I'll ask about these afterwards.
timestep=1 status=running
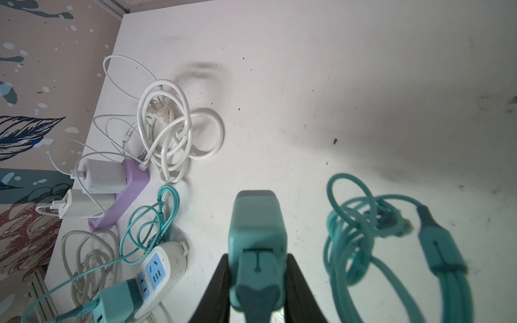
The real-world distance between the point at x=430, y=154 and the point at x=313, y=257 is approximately 14.0 centimeters.
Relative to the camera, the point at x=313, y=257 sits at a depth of 19.4 centimeters.
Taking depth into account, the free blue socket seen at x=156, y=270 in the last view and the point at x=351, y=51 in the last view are 36.1 centimeters apart.
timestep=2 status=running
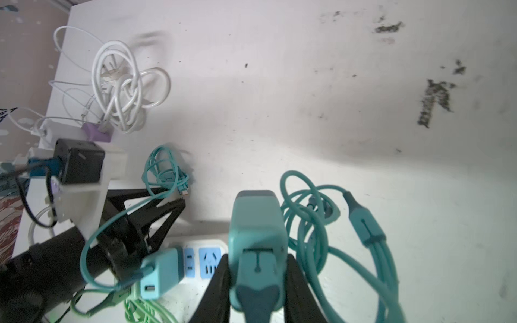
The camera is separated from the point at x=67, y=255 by 17.5 centimeters.
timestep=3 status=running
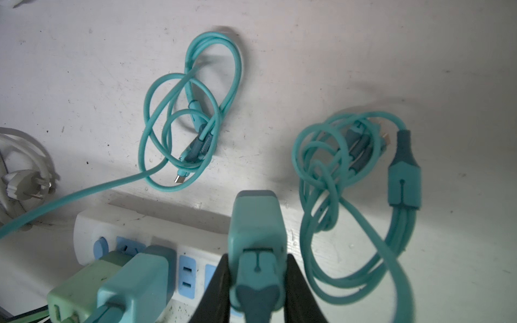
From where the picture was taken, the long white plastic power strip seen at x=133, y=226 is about 16.3 centimeters away.
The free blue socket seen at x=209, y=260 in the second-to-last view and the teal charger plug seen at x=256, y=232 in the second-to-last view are 19.5 centimeters apart.
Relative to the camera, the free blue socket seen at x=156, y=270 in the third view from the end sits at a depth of 25.8 centimeters.
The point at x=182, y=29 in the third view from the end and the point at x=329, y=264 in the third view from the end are 43.3 centimeters apart.
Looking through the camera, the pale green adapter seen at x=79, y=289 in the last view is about 12.8 centimeters away.
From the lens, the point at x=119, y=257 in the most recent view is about 15.9 centimeters away.
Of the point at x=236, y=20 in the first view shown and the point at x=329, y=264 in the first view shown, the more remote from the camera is the point at x=236, y=20 in the first view shown.
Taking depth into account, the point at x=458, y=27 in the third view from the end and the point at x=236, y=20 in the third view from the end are 26.5 centimeters apart.
